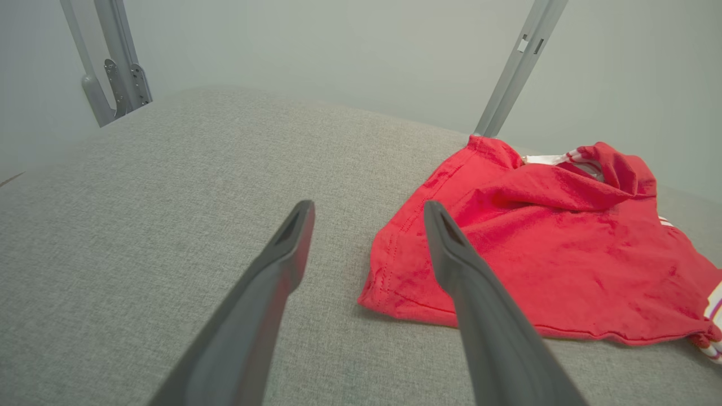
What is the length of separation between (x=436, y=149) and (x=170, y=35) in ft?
2.24

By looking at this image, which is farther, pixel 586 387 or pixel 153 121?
pixel 153 121

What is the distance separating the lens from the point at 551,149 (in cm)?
77.8

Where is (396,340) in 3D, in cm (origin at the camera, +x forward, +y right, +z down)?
(17.4, 2.2, 9.3)

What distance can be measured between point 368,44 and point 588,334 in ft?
2.10

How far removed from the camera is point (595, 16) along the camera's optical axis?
0.56 m

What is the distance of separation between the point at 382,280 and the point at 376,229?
0.06 m

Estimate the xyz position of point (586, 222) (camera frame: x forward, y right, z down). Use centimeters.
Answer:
(27.0, 22.7, 2.8)

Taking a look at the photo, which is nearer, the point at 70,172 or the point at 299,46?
the point at 70,172

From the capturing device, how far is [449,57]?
63.8 centimetres

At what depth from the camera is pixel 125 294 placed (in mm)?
164

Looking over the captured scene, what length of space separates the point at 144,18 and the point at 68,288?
71.0 centimetres

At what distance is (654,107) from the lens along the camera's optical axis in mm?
676

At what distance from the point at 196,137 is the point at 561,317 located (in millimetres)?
372

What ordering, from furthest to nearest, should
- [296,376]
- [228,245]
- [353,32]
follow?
1. [353,32]
2. [228,245]
3. [296,376]

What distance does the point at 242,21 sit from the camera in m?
0.60

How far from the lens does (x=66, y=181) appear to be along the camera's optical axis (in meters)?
0.22

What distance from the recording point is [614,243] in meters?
0.25

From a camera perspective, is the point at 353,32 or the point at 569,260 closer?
the point at 569,260

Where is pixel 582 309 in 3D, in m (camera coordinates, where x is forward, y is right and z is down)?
(0.202, 0.167, 0.087)

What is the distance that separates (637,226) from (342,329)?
0.31m

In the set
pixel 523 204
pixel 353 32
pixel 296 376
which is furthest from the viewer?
pixel 353 32

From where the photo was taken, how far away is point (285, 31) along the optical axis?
24.06 inches
